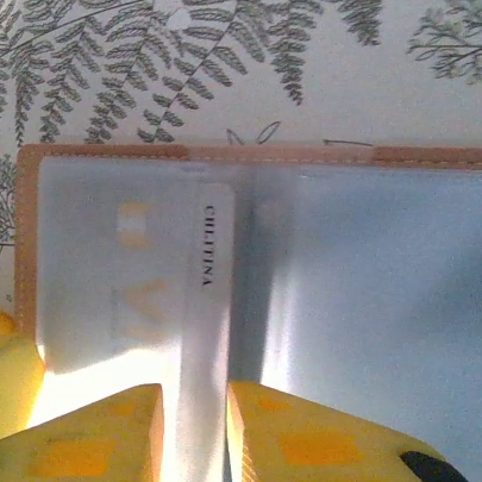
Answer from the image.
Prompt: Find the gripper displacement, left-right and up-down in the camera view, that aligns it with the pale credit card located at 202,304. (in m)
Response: 0.002 m right, 0.011 m up

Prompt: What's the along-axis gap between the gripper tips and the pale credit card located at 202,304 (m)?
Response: 0.020 m

